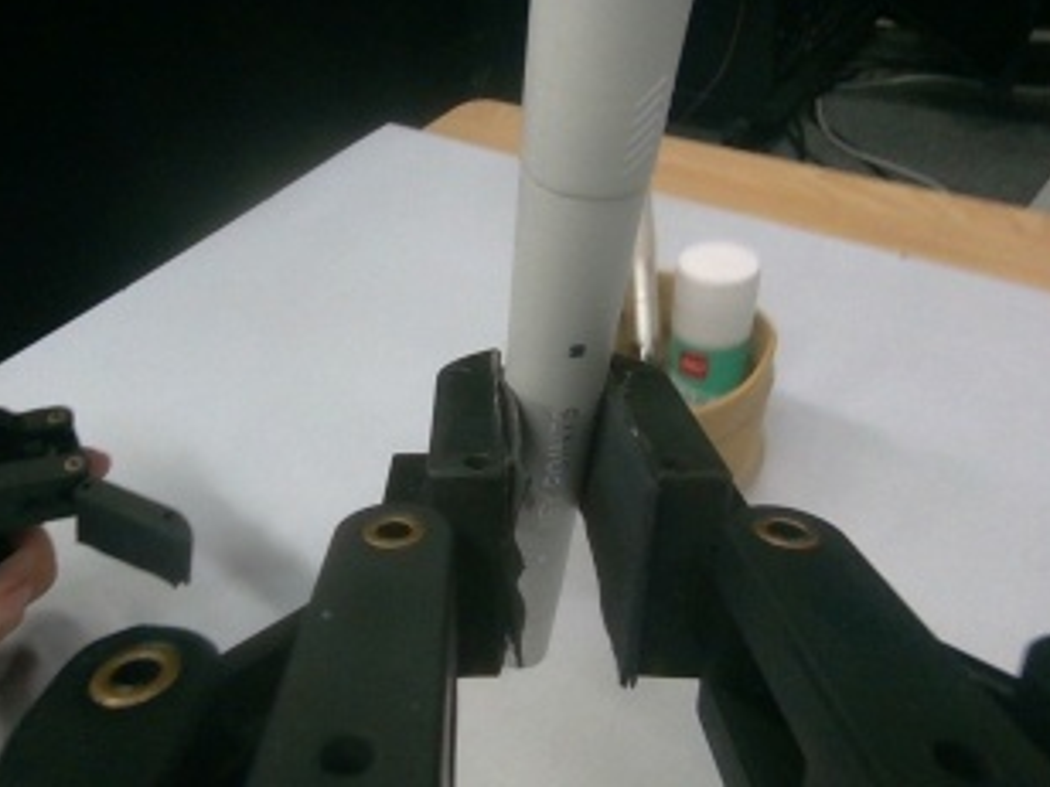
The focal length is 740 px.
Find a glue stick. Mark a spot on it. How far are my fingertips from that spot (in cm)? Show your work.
Where the fingertips would meet: pixel (531, 420), depth ≈ 11.2 cm
Glue stick: pixel (717, 270), depth ≈ 22.9 cm
Ahead = object depth - fingertip depth = 22.9 - 11.2 = 11.7 cm
Right of the fingertips ≈ 6.7 cm
Down from the fingertips ≈ -4.0 cm
Total distance = √(ahead² + right² + down²) = √(11.7² + 6.7² + (-4.0)²) = 14.1 cm
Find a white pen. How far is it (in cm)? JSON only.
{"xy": [608, 11], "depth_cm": 6.2}
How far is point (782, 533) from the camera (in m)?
0.072
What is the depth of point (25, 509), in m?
0.220
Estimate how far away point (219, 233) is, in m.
0.527
